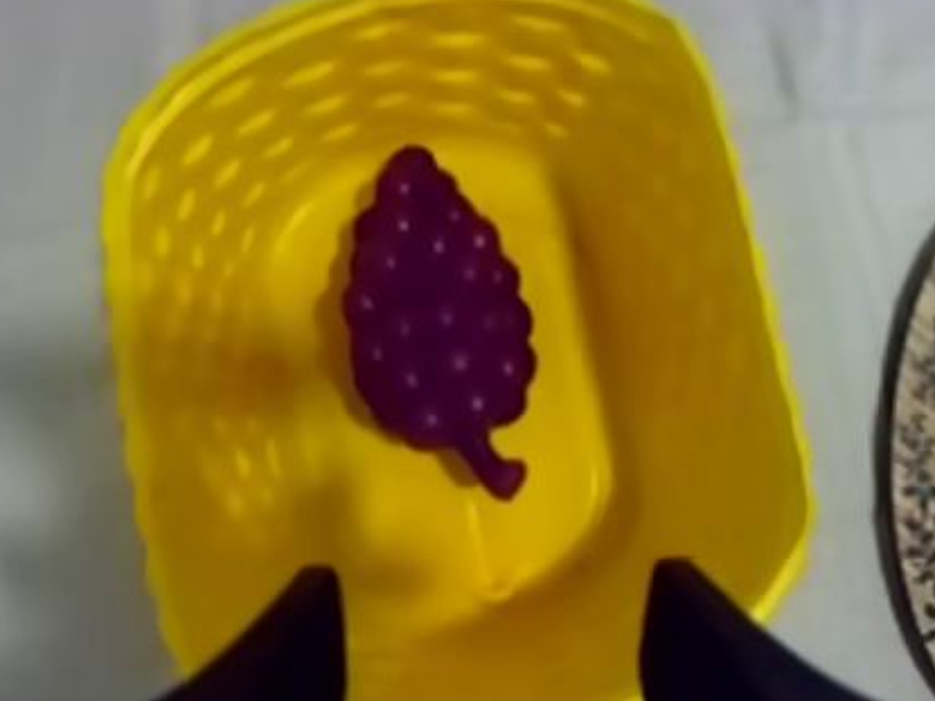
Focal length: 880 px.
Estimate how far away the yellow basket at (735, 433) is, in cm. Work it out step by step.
Physical size ~ 19.1 cm
Opposite edges: (125, 439), (769, 292)
Apparent size = sqrt((769 - 125)**2 + (439 - 292)**2) = 661 px
Depth = focal length * physical size / apparent size = 880 * 19.1 / 661 = 25.4 cm
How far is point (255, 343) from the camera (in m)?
0.34
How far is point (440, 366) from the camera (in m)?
0.30
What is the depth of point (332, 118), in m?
0.32
